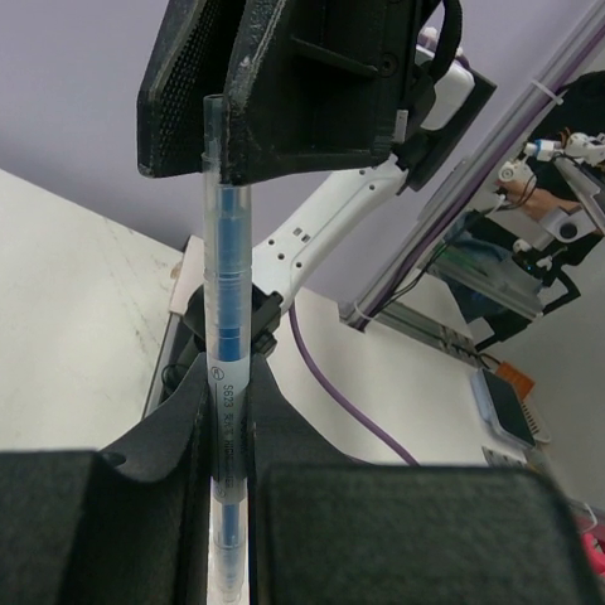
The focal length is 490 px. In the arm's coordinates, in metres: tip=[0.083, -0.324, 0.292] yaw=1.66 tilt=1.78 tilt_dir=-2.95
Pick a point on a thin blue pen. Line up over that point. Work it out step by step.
Thin blue pen: at (226, 316)
Going straight down, the gripper lands: below the image
Offset right in the image ≈ -0.018 m
Offset up in the image ≈ -0.021 m, ignoring height (the point only appears above the landing spot because of the viewpoint)
Image right, in the arm's axes = (cos(yaw), sin(yaw)) = (cos(1.66), sin(1.66)) = (-0.089, 0.996)
Image up, in the arm's axes = (-sin(yaw), cos(yaw)) = (-0.996, -0.089)
Move = offset right · image right + offset up · image up = -0.018 · (-0.089, 0.996) + (-0.021) · (-0.996, -0.089) = (0.023, -0.016) m
Target = tip + move = (0.083, -0.324) + (0.023, -0.016) = (0.106, -0.340) m
Length of the move = √(0.023² + (-0.016)²) = 0.028 m
Already lined up (within 0.02 m)? 0.028 ≥ 0.02, so no
